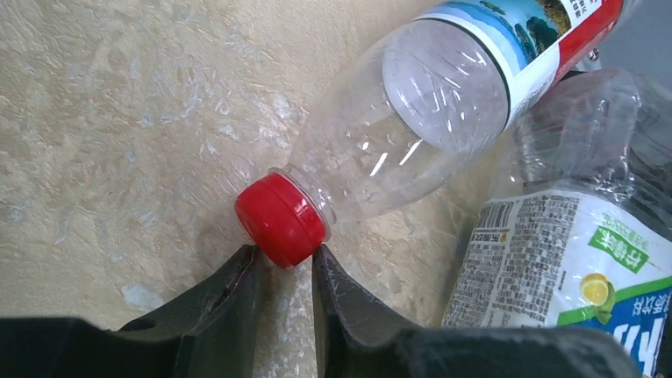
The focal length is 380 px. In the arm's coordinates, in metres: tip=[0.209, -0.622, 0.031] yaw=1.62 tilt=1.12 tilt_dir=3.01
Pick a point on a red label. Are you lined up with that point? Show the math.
Red label: at (593, 29)
Where the gripper would land if it went straight down: (286, 251)
Gap right in the picture ≈ 0.112 m
Gap up in the picture ≈ 0.089 m
Picture right, in the arm's axes = (cos(yaw), sin(yaw)) = (cos(1.62), sin(1.62)) = (-0.049, 0.999)
Picture up, in the arm's axes = (-sin(yaw), cos(yaw)) = (-0.999, -0.049)
Move = gap right × picture right + gap up × picture up = 0.112 × (-0.049, 0.999) + 0.089 × (-0.999, -0.049) = (-0.094, 0.108) m
Target = tip + move = (0.209, -0.622) + (-0.094, 0.108) = (0.115, -0.514) m
Length of the move = √((-0.094)² + 0.108²) = 0.143 m
Lined up (within 0.02 m)? 0.143 ≥ 0.02, so no
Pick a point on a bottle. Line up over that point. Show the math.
Bottle: at (419, 107)
Where the gripper would land if it went straight down: (286, 251)
Gap right in the picture ≈ 0.032 m
Gap up in the picture ≈ 0.045 m
Picture right, in the arm's axes = (cos(yaw), sin(yaw)) = (cos(1.62), sin(1.62)) = (-0.049, 0.999)
Picture up, in the arm's axes = (-sin(yaw), cos(yaw)) = (-0.999, -0.049)
Move = gap right × picture right + gap up × picture up = 0.032 × (-0.049, 0.999) + 0.045 × (-0.999, -0.049) = (-0.047, 0.030) m
Target = tip + move = (0.209, -0.622) + (-0.047, 0.030) = (0.162, -0.592) m
Length of the move = √((-0.047)² + 0.030²) = 0.056 m
Lined up to begin with (within 0.02 m)? 0.056 ≥ 0.02, so no
